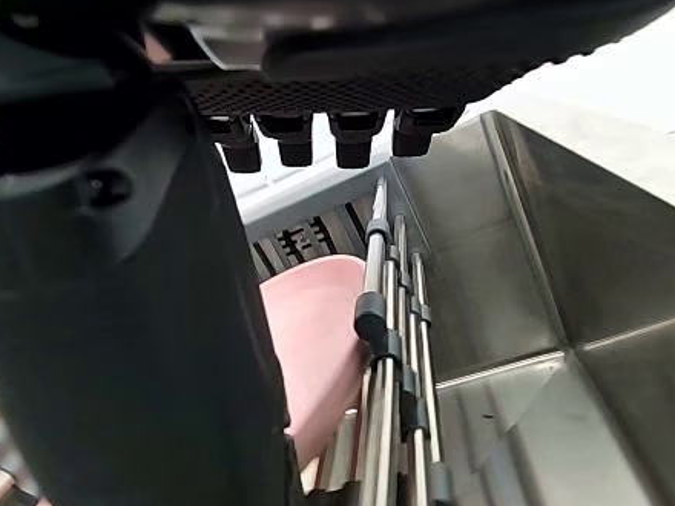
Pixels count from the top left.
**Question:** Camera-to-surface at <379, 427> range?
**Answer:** ~12.3 centimetres.

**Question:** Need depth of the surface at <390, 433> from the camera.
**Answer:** ~12.2 centimetres.

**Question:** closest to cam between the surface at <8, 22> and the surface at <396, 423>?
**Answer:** The surface at <8, 22>.

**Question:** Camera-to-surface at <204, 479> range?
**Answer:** ~6.3 centimetres.

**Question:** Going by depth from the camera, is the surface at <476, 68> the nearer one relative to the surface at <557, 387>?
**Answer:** Yes.

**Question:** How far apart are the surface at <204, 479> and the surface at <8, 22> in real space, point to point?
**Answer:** ~5.9 centimetres.

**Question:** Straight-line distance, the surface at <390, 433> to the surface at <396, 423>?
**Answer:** ~0.4 centimetres.

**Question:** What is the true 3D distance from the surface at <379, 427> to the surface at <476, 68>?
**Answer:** ~9.3 centimetres.

